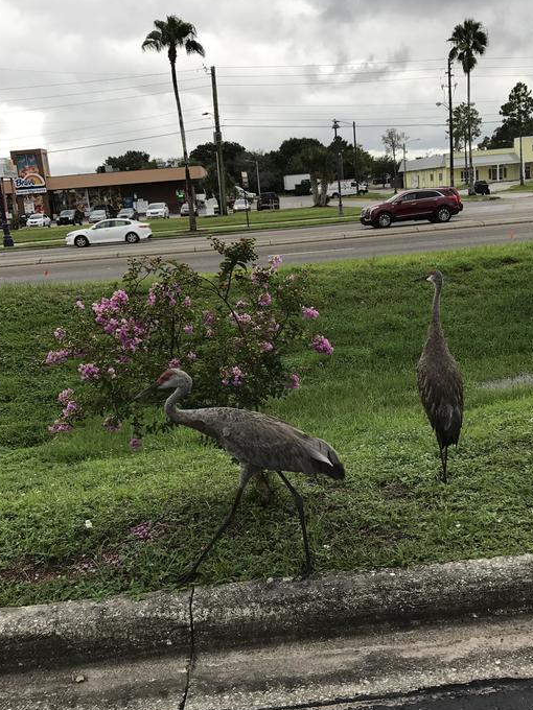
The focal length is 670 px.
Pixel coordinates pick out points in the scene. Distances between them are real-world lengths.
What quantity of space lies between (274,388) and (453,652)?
202 cm

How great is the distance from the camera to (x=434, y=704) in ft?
8.53

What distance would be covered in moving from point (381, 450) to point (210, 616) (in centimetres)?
243

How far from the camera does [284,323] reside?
4.47 meters

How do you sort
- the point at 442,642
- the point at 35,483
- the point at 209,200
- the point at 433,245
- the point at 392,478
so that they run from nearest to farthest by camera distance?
the point at 442,642 → the point at 392,478 → the point at 35,483 → the point at 433,245 → the point at 209,200

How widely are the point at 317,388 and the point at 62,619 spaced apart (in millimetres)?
5013

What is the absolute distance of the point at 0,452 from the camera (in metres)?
6.54

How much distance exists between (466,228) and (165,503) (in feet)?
65.2

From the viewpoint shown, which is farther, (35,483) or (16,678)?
(35,483)

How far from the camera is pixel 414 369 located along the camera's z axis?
814 centimetres

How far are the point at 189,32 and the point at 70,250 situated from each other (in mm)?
16778

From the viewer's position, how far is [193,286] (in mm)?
4446

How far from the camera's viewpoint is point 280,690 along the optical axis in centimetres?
275

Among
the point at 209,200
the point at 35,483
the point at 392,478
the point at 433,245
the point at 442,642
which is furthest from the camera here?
the point at 209,200

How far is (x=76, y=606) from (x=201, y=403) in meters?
1.43

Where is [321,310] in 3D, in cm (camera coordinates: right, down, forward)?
(83, -66, 1001)

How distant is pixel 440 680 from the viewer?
2.72m

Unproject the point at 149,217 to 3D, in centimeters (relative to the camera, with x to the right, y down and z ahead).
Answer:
(-935, -1104, 5434)

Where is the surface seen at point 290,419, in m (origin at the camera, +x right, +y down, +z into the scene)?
(0.24, 0.65, 6.77)

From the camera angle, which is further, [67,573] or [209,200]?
[209,200]

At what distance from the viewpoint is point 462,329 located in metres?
9.19

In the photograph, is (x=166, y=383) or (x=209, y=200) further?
(x=209, y=200)

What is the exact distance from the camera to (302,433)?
3449 mm
